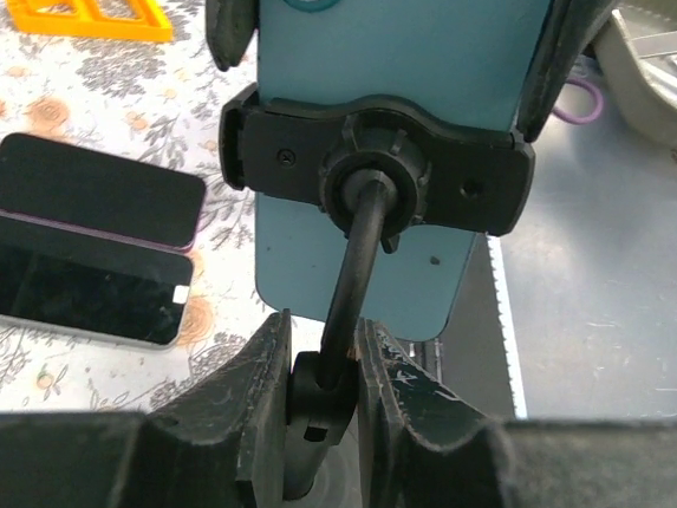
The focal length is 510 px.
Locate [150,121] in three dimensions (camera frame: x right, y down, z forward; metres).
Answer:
(-0.158, -0.111, 0.427)

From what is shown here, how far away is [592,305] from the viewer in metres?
0.46

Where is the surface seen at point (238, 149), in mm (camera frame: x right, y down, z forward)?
(-28, -29, 141)

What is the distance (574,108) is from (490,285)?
0.33 metres

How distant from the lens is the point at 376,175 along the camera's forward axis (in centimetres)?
12.1

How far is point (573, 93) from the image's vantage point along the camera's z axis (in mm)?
643

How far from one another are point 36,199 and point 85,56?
167 millimetres

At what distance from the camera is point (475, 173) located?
13.0cm

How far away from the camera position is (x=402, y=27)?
12.4 cm

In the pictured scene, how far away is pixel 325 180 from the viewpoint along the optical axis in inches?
4.95

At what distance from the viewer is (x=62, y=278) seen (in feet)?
1.06

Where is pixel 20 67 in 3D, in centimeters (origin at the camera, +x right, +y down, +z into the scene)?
(-26.1, -15.3, 41.7)

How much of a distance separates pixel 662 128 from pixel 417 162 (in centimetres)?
62.7

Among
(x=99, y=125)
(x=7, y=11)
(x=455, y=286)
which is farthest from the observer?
(x=7, y=11)

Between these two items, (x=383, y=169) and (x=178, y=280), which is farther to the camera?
(x=178, y=280)

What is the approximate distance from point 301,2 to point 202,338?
25.8 centimetres

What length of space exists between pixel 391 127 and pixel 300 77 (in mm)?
28

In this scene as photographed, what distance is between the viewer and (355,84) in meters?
0.13

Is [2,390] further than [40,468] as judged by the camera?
Yes

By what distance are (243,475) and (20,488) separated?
1.53 inches

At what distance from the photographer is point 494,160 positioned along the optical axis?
12.8 centimetres

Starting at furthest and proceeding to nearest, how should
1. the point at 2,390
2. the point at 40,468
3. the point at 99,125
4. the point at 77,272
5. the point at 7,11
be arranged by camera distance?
1. the point at 7,11
2. the point at 99,125
3. the point at 77,272
4. the point at 2,390
5. the point at 40,468

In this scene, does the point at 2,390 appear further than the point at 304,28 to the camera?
Yes
